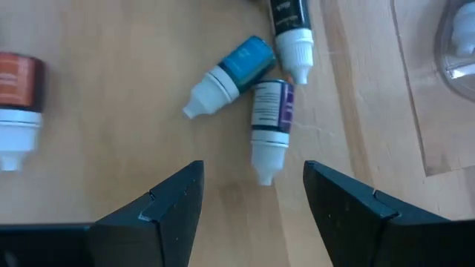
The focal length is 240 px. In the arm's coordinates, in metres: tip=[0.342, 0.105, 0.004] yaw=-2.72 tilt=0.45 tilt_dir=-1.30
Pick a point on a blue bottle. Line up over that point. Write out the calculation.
Blue bottle: at (228, 74)
Where the gripper would land: (259, 173)
Offset right in the image ≈ -0.015 m
Offset up in the image ≈ 0.044 m
Image right, in the arm's axes = (cos(yaw), sin(yaw)) = (cos(-2.72), sin(-2.72)) = (-0.912, -0.409)
Image up, in the arm's axes = (-sin(yaw), cos(yaw)) = (0.409, -0.912)
Move = offset right × image right + offset up × image up = -0.015 × (-0.912, -0.409) + 0.044 × (0.409, -0.912) = (0.032, -0.034) m
New position = tip + move = (0.342, 0.105) + (0.032, -0.034) = (0.374, 0.071) m
Distance to move = √(0.032² + (-0.034)²) = 0.047 m
Already lined up (within 0.02 m)? 0.047 ≥ 0.02, so no
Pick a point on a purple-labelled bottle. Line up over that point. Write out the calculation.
Purple-labelled bottle: at (269, 127)
Where the gripper would land: (259, 173)
Offset right in the image ≈ 0.003 m
Offset up in the image ≈ 0.022 m
Image right, in the arm's axes = (cos(yaw), sin(yaw)) = (cos(-2.72), sin(-2.72)) = (-0.912, -0.409)
Image up, in the arm's axes = (-sin(yaw), cos(yaw)) = (0.409, -0.912)
Move = offset right × image right + offset up × image up = 0.003 × (-0.912, -0.409) + 0.022 × (0.409, -0.912) = (0.006, -0.021) m
New position = tip + move = (0.342, 0.105) + (0.006, -0.021) = (0.348, 0.084) m
Distance to move = √(0.006² + (-0.021)²) = 0.022 m
Already lined up (within 0.02 m)? 0.022 ≥ 0.02, so no
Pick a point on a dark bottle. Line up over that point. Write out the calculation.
Dark bottle: at (288, 21)
Where the gripper would land: (259, 173)
Offset right in the image ≈ 0.012 m
Offset up in the image ≈ 0.071 m
Image right, in the arm's axes = (cos(yaw), sin(yaw)) = (cos(-2.72), sin(-2.72)) = (-0.912, -0.409)
Image up, in the arm's axes = (-sin(yaw), cos(yaw)) = (0.409, -0.912)
Move = offset right × image right + offset up × image up = 0.012 × (-0.912, -0.409) + 0.071 × (0.409, -0.912) = (0.018, -0.070) m
New position = tip + move = (0.342, 0.105) + (0.018, -0.070) = (0.360, 0.035) m
Distance to move = √(0.018² + (-0.070)²) = 0.072 m
Already lined up (within 0.02 m)? 0.072 ≥ 0.02, so no
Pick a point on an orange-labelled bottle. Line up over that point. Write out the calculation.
Orange-labelled bottle: at (15, 96)
Where the gripper would land: (259, 173)
Offset right in the image ≈ -0.100 m
Offset up in the image ≈ 0.032 m
Image right, in the arm's axes = (cos(yaw), sin(yaw)) = (cos(-2.72), sin(-2.72)) = (-0.912, -0.409)
Image up, in the arm's axes = (-sin(yaw), cos(yaw)) = (0.409, -0.912)
Move = offset right × image right + offset up × image up = -0.100 × (-0.912, -0.409) + 0.032 × (0.409, -0.912) = (0.104, 0.012) m
New position = tip + move = (0.342, 0.105) + (0.104, 0.012) = (0.446, 0.117) m
Distance to move = √(0.104² + 0.012²) = 0.105 m
Already lined up (within 0.02 m)? 0.105 ≥ 0.02, so no
